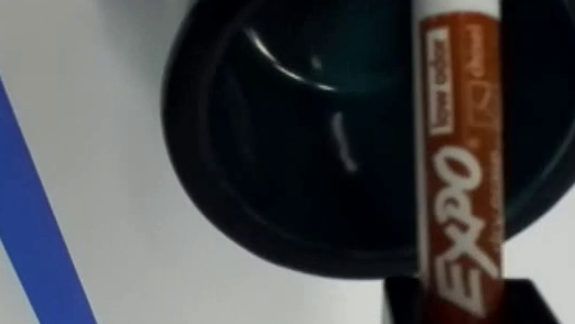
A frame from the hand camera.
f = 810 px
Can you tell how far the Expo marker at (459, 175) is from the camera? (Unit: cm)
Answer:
16.5 centimetres
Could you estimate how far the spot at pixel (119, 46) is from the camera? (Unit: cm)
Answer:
27.4 centimetres
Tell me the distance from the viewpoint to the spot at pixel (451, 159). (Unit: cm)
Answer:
16.6 centimetres
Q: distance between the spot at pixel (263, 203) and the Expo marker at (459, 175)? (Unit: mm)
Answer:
56 millimetres
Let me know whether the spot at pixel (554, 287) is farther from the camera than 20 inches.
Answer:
No
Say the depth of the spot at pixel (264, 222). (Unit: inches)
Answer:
7.9 inches
